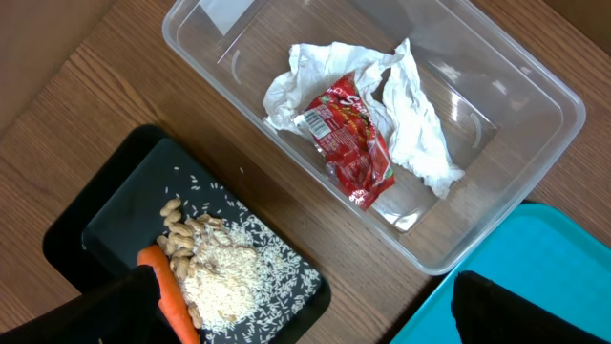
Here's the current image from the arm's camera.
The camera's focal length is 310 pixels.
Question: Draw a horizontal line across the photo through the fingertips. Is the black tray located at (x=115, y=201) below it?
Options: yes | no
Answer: no

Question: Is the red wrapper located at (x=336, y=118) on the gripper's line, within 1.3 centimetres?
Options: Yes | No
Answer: No

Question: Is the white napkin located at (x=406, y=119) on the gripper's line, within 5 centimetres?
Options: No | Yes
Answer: No

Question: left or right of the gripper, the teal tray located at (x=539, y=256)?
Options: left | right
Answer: right

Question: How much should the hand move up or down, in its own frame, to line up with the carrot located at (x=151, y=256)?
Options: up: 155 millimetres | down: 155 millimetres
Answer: down: 155 millimetres

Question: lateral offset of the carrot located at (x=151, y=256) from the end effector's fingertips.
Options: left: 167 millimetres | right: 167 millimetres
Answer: left: 167 millimetres

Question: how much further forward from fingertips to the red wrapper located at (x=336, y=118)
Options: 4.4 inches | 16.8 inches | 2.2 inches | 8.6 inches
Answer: 8.6 inches

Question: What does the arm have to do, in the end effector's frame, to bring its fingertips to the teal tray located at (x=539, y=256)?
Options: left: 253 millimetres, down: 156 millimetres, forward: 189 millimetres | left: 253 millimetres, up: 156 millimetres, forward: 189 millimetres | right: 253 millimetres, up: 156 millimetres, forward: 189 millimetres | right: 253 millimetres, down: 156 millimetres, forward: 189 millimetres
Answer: right: 253 millimetres, down: 156 millimetres, forward: 189 millimetres

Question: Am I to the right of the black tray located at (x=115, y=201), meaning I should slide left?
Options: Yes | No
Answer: Yes

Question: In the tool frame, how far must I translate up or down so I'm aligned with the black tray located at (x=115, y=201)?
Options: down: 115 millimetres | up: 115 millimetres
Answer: down: 115 millimetres

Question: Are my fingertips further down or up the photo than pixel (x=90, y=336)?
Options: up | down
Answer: up

